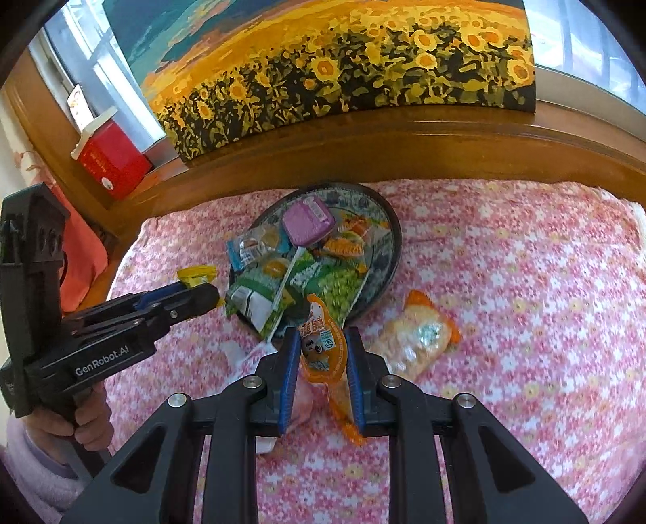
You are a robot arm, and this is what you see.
Question: How far is the pink floral cloth at (525, 282) from the orange jelly cup at (323, 346)? Roughly is fine.
Answer: About 17cm.

Question: How far does the point at (348, 306) sit from the long orange-ended cracker pack at (416, 334)? Roughly is fine.
Answer: About 5cm.

Question: Is the yellow packet at (197, 275) out past 9.7cm from the camera? Answer yes or no.
Answer: Yes

Question: Is the camera more than 7cm away from the pink floral cloth at (525, 282)? Answer yes or no.
Answer: Yes

Question: How far away does the long orange-ended cracker pack at (416, 334) sit from the point where this was shot? Roughly is fine.
Answer: Maybe 15cm.

Question: What's the depth to the orange jelly cup at (323, 346)? Roughly is fine.
Answer: Roughly 11cm from the viewpoint.

